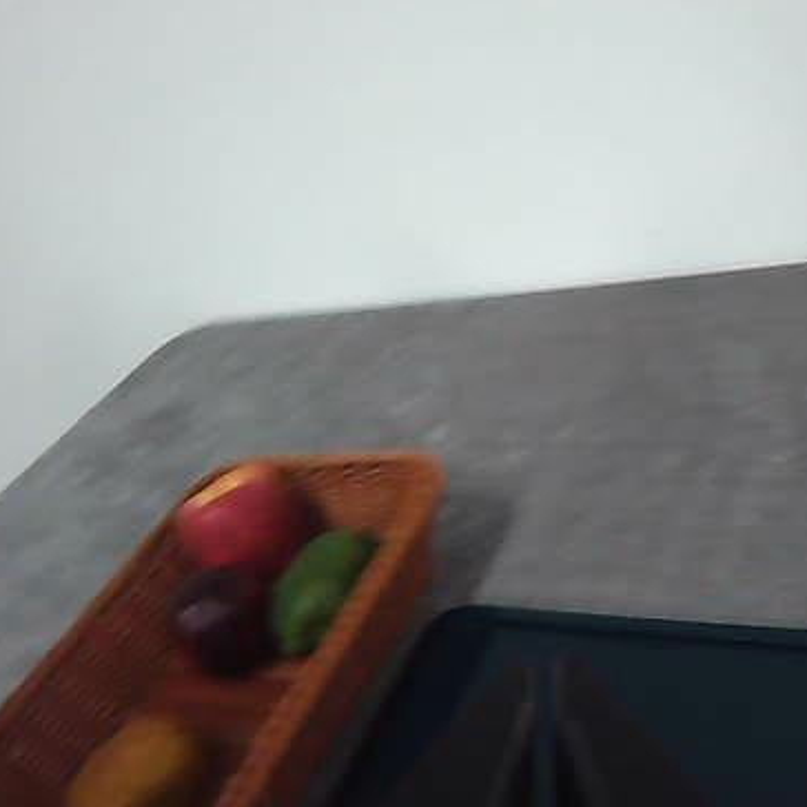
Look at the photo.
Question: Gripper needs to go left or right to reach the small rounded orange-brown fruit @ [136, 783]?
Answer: left

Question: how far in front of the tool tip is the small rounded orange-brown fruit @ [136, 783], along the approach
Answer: approximately 28.5 cm

